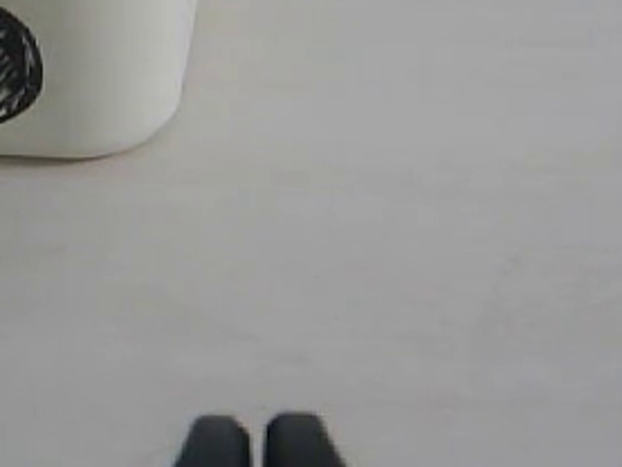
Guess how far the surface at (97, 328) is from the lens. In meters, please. Looks like 0.393 meters.
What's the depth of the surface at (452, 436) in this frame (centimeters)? The surface at (452, 436) sits about 35.9 centimeters away.
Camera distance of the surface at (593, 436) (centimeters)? Depth: 36.4 centimeters.
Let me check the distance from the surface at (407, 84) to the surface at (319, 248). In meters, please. 0.142 meters or so.
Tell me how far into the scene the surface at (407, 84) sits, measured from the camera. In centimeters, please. 54.3 centimeters from the camera.
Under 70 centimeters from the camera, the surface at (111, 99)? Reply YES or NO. YES
